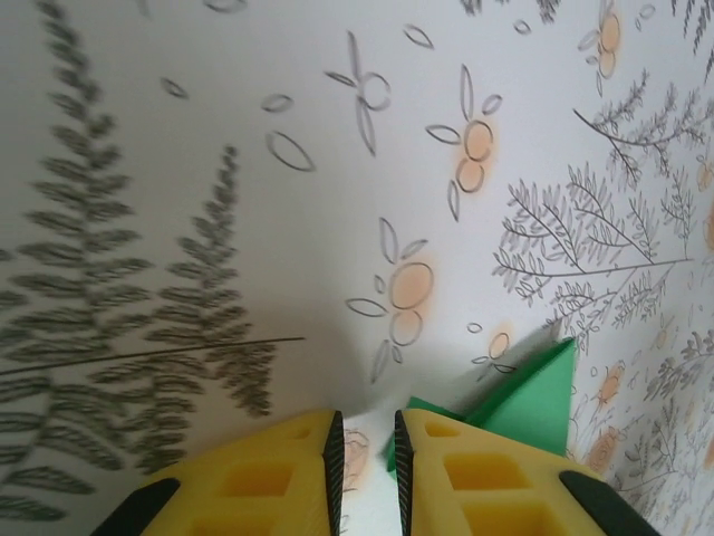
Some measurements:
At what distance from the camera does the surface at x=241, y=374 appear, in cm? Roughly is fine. about 8 cm
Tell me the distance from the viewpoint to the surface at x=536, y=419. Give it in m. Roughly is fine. about 0.14 m
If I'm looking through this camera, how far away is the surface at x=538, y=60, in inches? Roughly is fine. about 4 in
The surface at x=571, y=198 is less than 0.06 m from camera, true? no
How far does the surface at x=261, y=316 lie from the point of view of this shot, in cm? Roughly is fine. about 8 cm
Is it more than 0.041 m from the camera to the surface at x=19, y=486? yes
